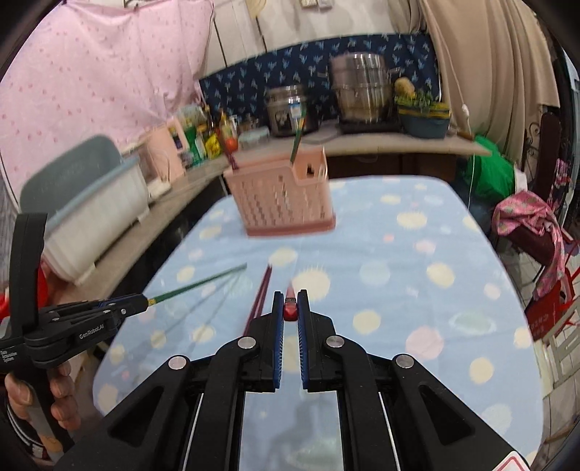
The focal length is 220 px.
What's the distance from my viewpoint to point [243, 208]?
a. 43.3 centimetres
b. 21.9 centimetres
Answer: a.
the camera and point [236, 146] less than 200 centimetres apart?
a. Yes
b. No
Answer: a.
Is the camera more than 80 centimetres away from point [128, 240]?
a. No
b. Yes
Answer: a.
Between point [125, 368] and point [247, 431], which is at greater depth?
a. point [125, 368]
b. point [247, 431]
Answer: a.
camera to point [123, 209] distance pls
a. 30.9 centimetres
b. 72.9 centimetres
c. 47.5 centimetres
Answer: c.
